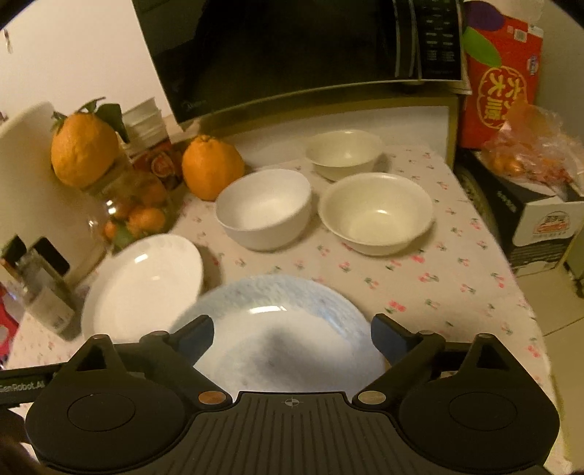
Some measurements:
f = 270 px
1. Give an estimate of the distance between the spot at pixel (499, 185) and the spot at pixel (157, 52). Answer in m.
0.634 m
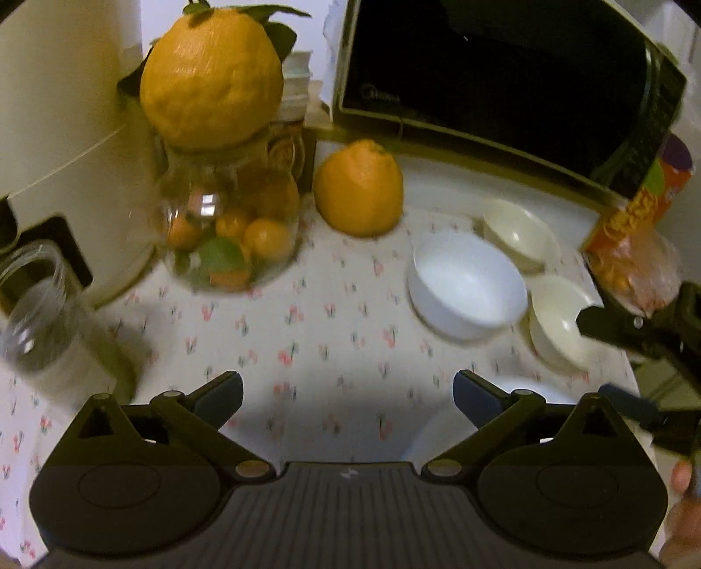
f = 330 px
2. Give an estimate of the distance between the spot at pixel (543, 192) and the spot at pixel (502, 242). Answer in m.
0.157 m
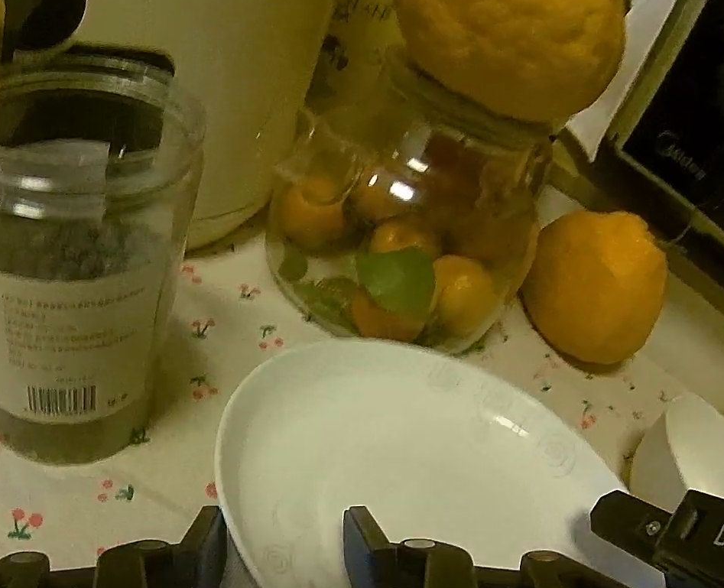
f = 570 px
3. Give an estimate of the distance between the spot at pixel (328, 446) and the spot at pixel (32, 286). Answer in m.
0.115 m
